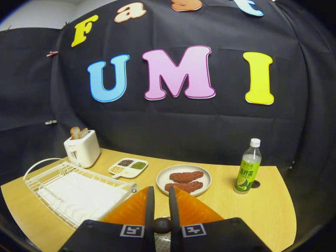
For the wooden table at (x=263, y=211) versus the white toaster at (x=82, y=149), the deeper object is the white toaster.
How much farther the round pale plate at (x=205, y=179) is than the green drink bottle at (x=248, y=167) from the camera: 12.2cm.
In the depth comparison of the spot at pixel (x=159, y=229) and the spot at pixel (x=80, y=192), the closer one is the spot at pixel (x=159, y=229).
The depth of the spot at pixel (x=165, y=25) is 55.0cm.
